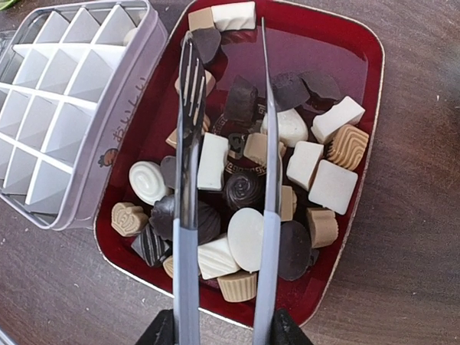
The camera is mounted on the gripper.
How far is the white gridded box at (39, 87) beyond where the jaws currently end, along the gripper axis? Close to 0.126 meters.
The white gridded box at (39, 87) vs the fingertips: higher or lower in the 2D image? In the 2D image, the white gridded box at (39, 87) appears higher than the fingertips.
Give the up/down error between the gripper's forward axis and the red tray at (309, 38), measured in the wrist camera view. Roughly 0.122 meters up.
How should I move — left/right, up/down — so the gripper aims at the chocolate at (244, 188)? 0.014 meters right and 0.019 meters up, then it's aligned.
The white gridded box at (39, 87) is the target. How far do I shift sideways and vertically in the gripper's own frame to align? The in-plane displacement from the gripper axis to the white gridded box at (39, 87) amounts to 0.153 meters left and 0.090 meters up.
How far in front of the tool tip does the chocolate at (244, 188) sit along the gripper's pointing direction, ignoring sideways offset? Still 0.083 meters.
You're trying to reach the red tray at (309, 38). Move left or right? It's right for the red tray at (309, 38).
